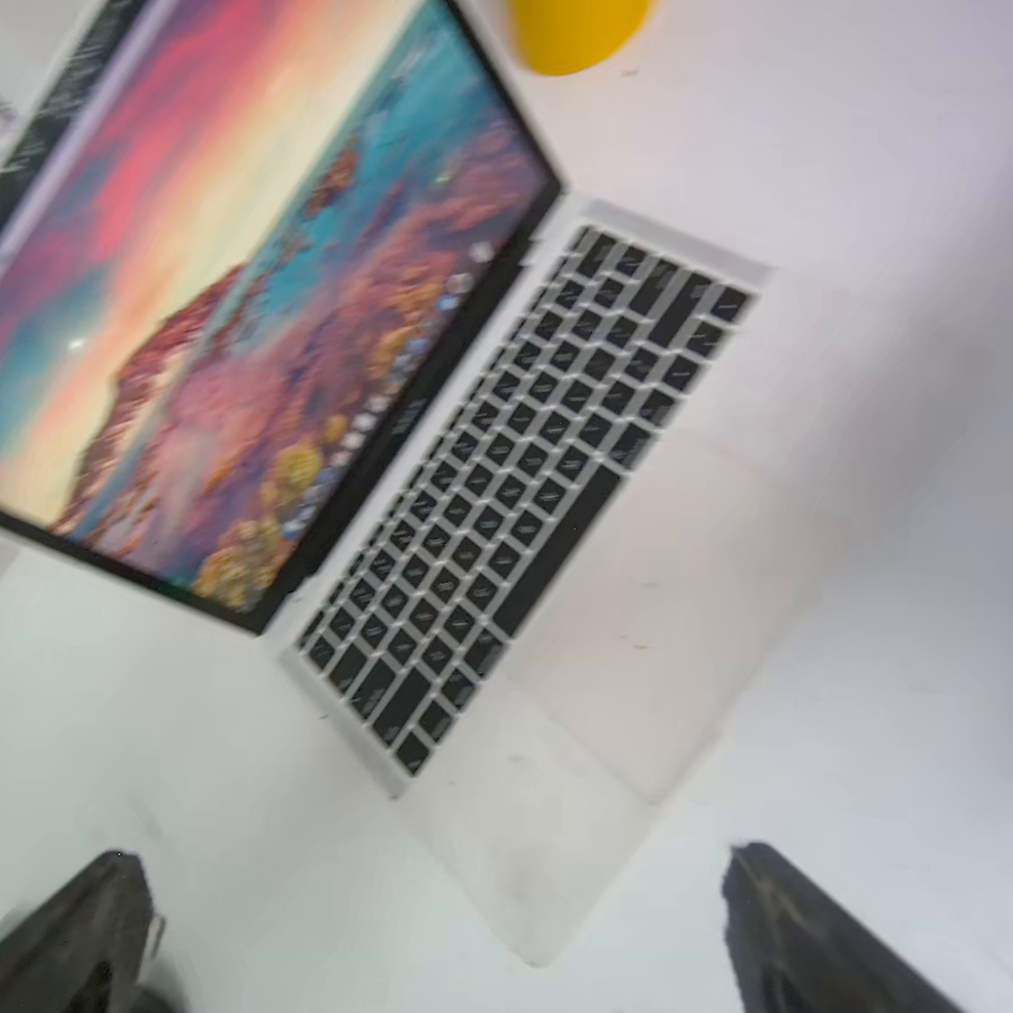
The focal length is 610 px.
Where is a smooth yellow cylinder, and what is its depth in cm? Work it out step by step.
Location: (565, 47)
Endpoints: (516, 37), (628, 37)
Size in the image = 628 - 516 = 112 px
Real size ≈ 6.6 cm
Depth = focal length × real size / size in the image = 610 × 6.6 / 112 = 35.9 cm
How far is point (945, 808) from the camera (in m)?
0.224
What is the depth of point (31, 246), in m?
0.225
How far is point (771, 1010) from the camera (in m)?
0.083
